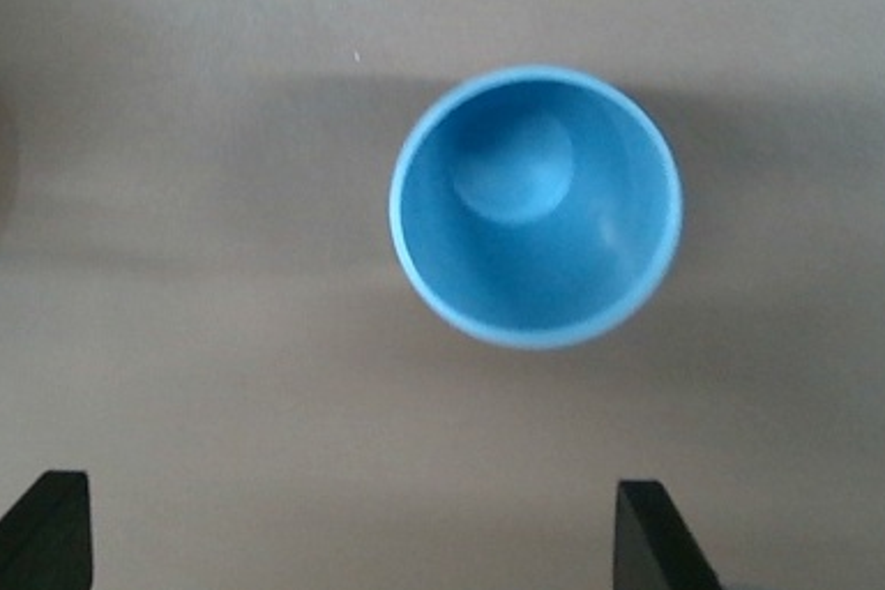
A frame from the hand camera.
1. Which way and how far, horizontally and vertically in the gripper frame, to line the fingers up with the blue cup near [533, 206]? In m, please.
Right 0.058 metres / up 0.040 metres
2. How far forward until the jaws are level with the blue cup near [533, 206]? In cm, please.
19.0 centimetres
